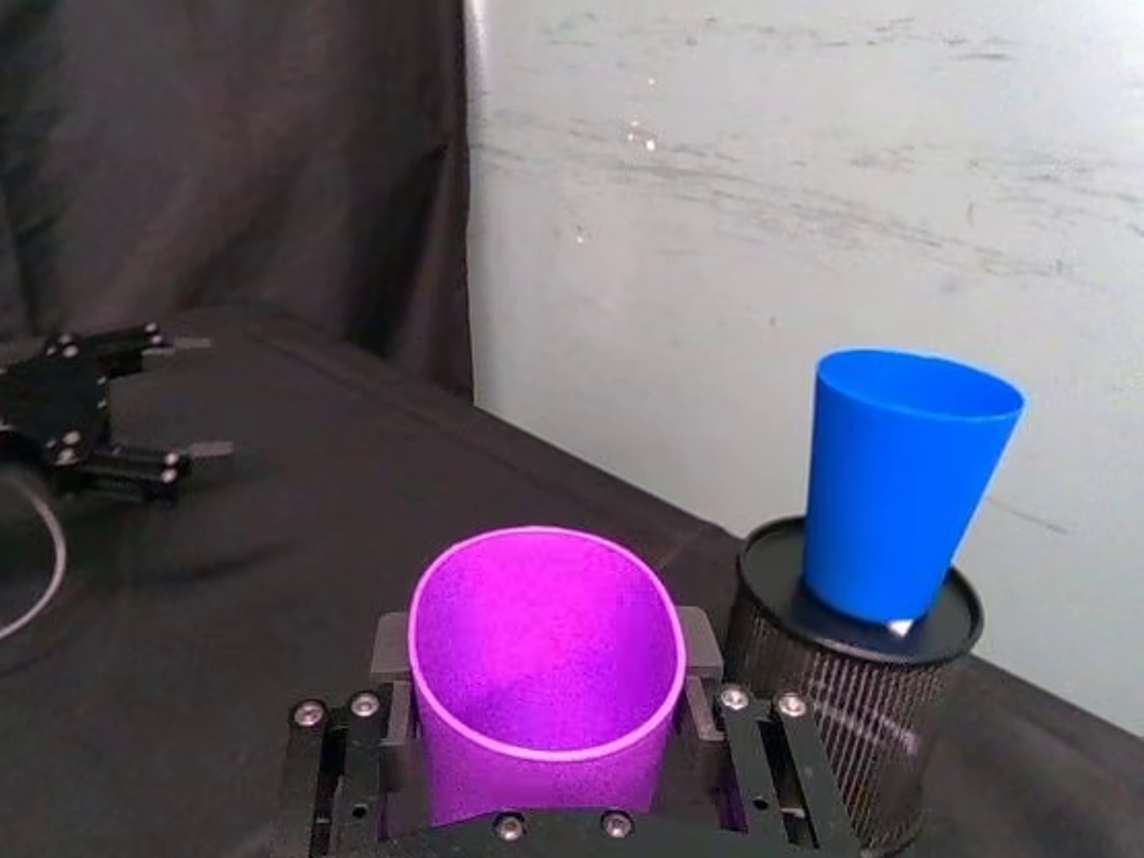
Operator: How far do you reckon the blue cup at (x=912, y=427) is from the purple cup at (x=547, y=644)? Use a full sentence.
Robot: The segment joining the blue cup at (x=912, y=427) and the purple cup at (x=547, y=644) has a length of 6 inches.
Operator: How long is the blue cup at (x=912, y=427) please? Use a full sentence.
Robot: The overall length of the blue cup at (x=912, y=427) works out to 4 inches.
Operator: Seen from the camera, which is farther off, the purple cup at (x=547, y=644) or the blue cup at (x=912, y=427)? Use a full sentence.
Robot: In terms of distance to the camera, between the purple cup at (x=547, y=644) and the blue cup at (x=912, y=427) the larger belongs to the blue cup.
